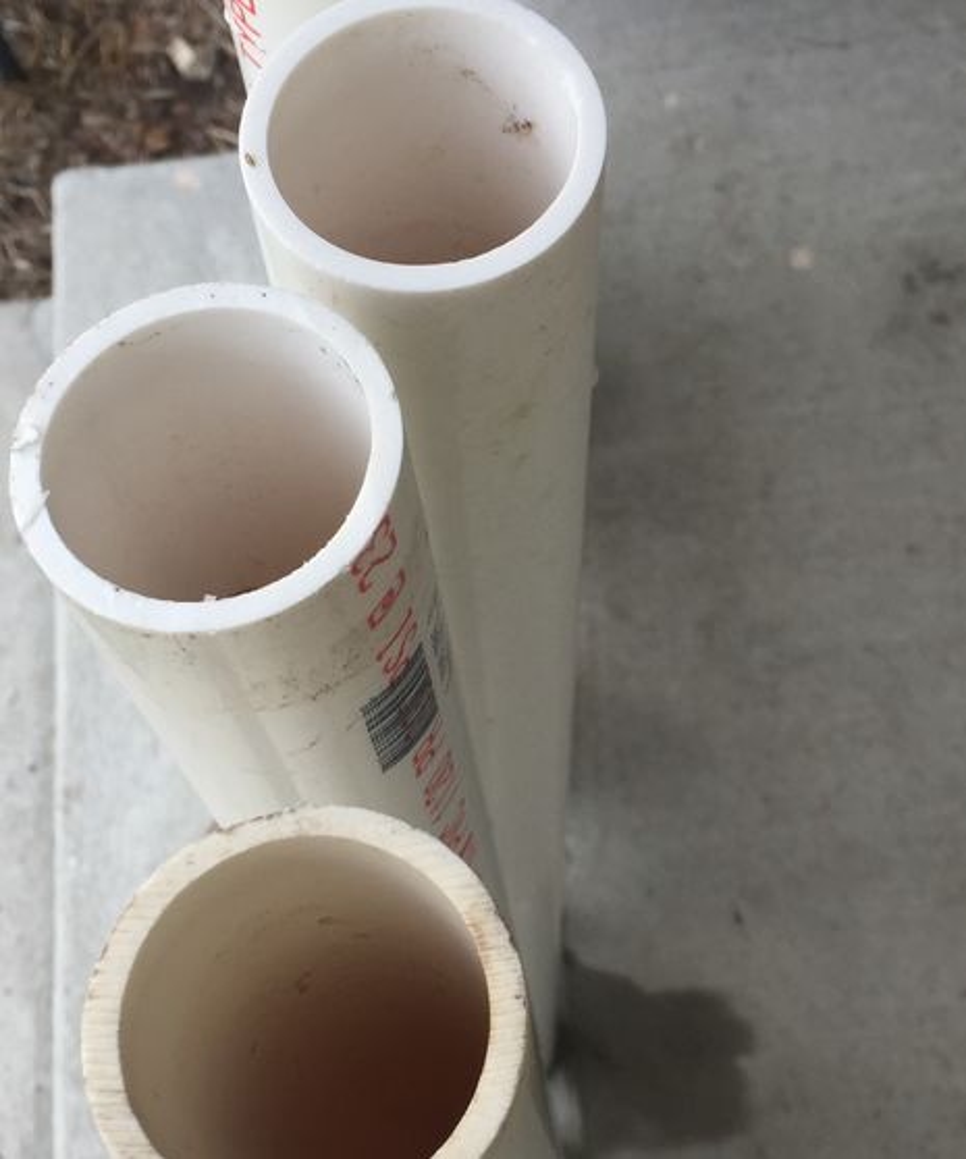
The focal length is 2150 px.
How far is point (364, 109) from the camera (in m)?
0.384
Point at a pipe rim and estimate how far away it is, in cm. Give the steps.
Pixel: (242, 603)
Opposite edges: (25, 541), (391, 387)
Apparent span = sqrt((391 - 25)^2 + (541 - 387)^2) = 397 px
True span: about 6.0 cm
Depth = focal length * true span / apparent span = 2150 * 6.0 / 397 = 32.5 cm
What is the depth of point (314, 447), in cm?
36.6
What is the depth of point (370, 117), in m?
0.386
